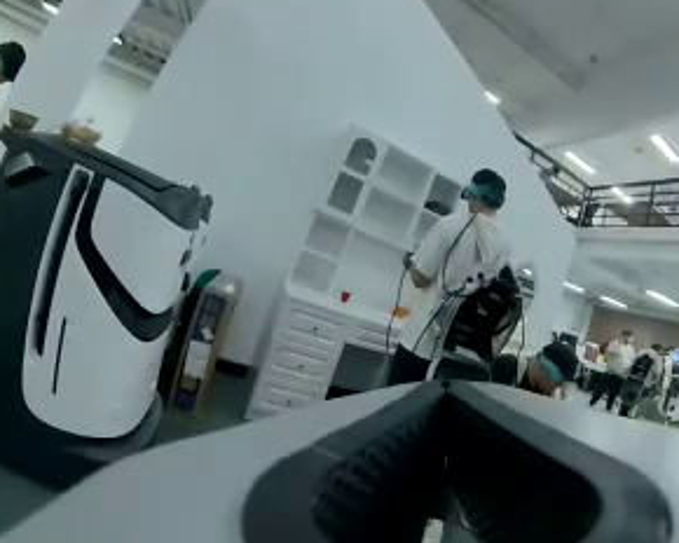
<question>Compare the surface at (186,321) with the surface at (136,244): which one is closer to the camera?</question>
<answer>the surface at (136,244)</answer>
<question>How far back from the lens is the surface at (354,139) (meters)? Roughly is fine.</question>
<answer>2.2 metres</answer>
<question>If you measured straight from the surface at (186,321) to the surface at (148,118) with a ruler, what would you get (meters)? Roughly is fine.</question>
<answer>1.3 metres</answer>
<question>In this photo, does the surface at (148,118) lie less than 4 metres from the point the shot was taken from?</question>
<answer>yes</answer>
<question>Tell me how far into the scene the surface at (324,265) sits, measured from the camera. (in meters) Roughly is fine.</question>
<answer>2.3 metres</answer>
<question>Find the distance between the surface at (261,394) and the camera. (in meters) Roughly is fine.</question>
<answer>2.0 metres</answer>
